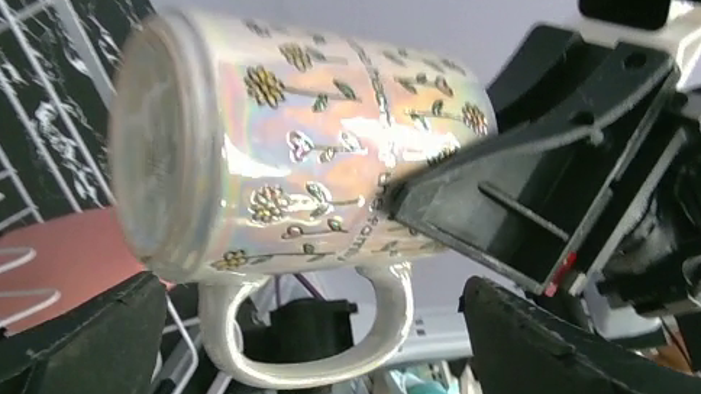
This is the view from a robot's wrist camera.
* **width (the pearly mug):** 10.2 centimeters
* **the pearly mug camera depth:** 15.6 centimeters
